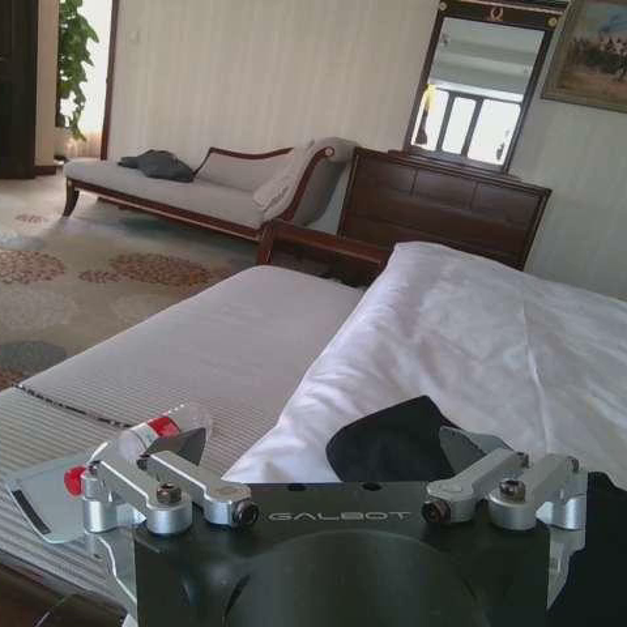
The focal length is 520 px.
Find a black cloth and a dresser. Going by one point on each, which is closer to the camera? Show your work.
Black cloth: pixel (158, 163), depth ≈ 353.3 cm
Dresser: pixel (402, 196), depth ≈ 313.8 cm
Comparison: 313.8 < 353.3
Closer to the camera: dresser
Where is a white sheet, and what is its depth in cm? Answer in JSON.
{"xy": [550, 366], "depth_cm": 87.2}
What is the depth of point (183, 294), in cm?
261.7
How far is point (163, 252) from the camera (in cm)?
323.2
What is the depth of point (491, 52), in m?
3.148
